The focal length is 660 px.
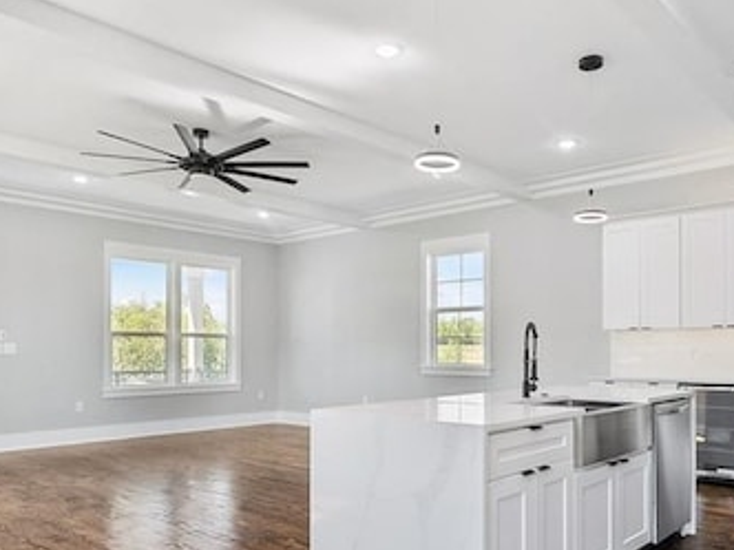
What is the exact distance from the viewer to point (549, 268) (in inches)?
275

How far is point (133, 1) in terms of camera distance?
368cm

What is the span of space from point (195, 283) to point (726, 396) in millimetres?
6779

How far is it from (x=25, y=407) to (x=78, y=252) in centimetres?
189

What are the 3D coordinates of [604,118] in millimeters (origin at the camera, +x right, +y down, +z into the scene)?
(1850, -1194, 5181)

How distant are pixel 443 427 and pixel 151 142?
4693mm

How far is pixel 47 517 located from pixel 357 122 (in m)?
3.60

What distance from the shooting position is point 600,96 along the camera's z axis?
476 cm

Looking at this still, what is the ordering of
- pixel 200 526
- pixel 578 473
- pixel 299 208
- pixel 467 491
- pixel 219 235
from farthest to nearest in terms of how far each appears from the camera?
pixel 219 235, pixel 299 208, pixel 200 526, pixel 578 473, pixel 467 491

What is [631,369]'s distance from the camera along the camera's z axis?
6160mm

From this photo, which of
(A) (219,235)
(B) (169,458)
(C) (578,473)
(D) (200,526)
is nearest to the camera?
(C) (578,473)

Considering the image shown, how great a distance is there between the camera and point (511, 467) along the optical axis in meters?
2.33

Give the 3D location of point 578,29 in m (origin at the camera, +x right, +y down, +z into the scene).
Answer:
(1.19, -1.36, 3.82)

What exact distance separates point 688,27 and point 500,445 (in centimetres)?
261

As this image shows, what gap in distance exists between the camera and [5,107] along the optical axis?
5.32 metres

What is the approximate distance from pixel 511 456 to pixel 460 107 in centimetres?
332

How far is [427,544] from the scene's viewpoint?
2332 mm

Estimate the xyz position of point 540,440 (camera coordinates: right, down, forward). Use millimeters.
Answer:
(683, 653, 2496)

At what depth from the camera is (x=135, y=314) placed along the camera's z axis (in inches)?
341

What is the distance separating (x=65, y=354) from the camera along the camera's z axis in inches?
313

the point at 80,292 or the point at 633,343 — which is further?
the point at 80,292

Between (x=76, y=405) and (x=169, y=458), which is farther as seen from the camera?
(x=76, y=405)

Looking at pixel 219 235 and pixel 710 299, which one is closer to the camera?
pixel 710 299
